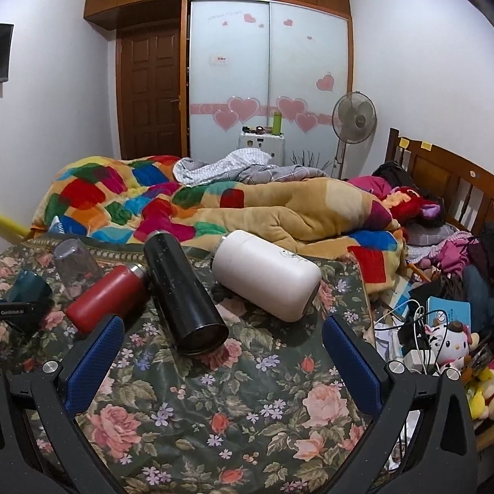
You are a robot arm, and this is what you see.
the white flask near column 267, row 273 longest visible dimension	13.6 cm
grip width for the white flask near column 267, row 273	7.8 cm
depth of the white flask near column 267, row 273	26.9 cm
